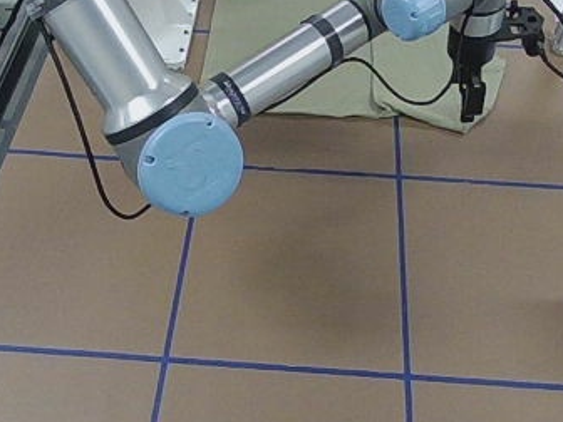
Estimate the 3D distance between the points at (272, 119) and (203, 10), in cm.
40.0
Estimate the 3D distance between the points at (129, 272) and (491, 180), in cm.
72.3
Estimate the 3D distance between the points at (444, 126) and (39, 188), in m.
0.838
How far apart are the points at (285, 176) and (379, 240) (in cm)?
22.8
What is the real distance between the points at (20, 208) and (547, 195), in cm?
102.6
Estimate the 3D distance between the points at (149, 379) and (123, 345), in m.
0.076
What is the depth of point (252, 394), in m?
0.992
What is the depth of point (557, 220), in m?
1.184
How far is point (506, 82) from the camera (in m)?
1.389
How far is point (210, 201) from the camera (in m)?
0.680
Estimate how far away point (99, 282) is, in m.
1.107
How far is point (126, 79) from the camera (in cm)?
63.9
